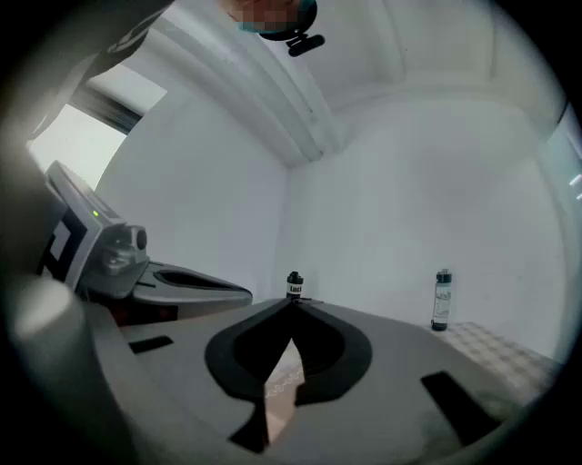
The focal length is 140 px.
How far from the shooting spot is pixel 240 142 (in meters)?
0.821

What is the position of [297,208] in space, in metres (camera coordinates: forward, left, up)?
(1.019, -0.044, 0.156)

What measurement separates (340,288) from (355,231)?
1.084ft

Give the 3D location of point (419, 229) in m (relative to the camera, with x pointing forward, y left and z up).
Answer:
(0.543, -0.646, -0.001)

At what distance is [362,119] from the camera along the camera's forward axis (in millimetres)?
923

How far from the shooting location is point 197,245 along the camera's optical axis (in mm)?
594

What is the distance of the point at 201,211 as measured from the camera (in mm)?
621

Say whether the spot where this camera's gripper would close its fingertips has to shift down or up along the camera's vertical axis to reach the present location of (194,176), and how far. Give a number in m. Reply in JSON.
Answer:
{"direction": "up", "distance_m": 0.324}

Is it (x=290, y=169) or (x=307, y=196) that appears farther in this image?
(x=290, y=169)

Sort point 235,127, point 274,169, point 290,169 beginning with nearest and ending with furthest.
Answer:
point 235,127 < point 274,169 < point 290,169

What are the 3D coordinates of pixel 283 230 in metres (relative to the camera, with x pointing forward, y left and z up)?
(1.037, 0.066, -0.008)

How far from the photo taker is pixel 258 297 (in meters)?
0.846

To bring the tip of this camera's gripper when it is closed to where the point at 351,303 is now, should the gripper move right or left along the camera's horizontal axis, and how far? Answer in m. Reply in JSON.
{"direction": "right", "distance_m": 0.319}

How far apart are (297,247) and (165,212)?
0.773 meters

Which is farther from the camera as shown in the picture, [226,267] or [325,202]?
[325,202]

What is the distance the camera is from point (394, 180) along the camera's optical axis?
2.230 ft

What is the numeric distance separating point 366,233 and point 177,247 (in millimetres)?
952

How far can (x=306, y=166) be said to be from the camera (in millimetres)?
1101

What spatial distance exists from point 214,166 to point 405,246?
1108mm

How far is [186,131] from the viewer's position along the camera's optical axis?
1.764ft

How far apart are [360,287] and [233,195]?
2.886 ft

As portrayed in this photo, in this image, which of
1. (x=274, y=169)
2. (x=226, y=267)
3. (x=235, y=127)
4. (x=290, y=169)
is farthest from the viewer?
(x=290, y=169)

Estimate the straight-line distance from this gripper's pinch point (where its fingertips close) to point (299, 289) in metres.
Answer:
0.612

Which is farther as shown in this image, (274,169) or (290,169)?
(290,169)

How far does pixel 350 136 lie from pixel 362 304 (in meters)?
1.198

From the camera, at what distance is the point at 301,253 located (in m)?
0.888

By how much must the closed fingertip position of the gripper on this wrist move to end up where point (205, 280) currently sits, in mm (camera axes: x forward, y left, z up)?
(17, 83, 0)
